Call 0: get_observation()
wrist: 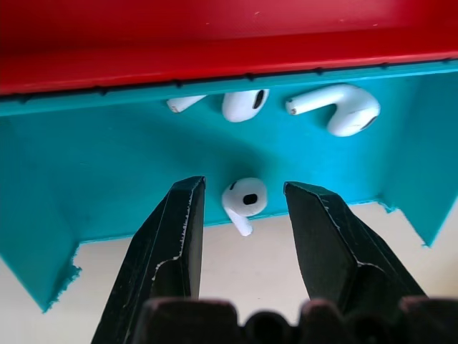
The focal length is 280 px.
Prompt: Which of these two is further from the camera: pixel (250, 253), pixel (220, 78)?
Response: Pixel (250, 253) is the farther one.

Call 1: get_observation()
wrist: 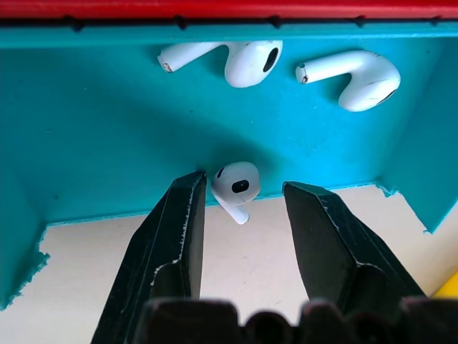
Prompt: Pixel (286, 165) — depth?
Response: The camera is 109 mm from pixel (286, 165).

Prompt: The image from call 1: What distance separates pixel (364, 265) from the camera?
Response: That's 60 mm.

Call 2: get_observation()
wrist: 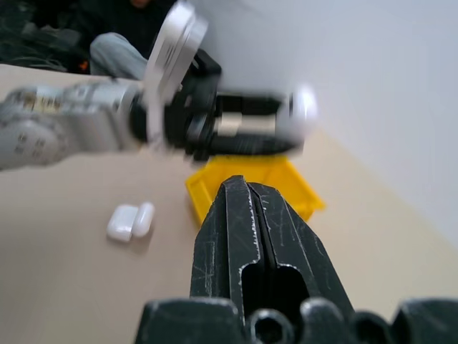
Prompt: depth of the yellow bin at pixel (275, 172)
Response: Close to 457 mm.

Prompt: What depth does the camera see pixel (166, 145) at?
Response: Depth: 246 mm.

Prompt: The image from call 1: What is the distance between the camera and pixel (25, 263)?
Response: The depth is 91 mm.

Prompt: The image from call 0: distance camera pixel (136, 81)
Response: 60 mm from the camera.

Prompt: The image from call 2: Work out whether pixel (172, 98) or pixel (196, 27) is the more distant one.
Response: Farther: pixel (172, 98)

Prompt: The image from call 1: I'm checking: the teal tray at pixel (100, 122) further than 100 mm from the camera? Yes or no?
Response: No.

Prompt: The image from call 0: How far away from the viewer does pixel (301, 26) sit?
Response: Around 80 mm.

